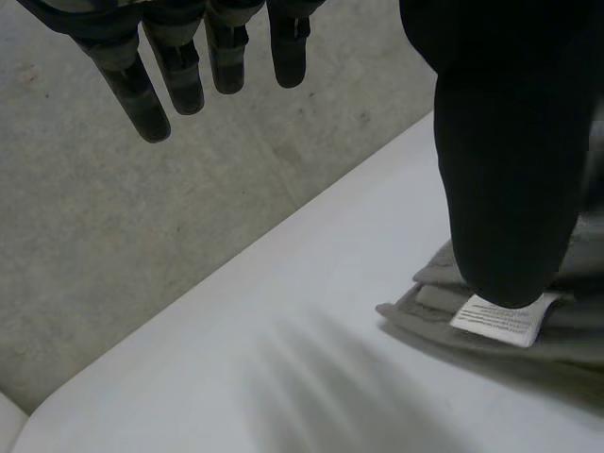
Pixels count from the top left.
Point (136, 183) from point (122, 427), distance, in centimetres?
36.8 cm

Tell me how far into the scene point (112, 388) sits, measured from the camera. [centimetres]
48.3 cm

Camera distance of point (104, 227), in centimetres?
59.5 cm

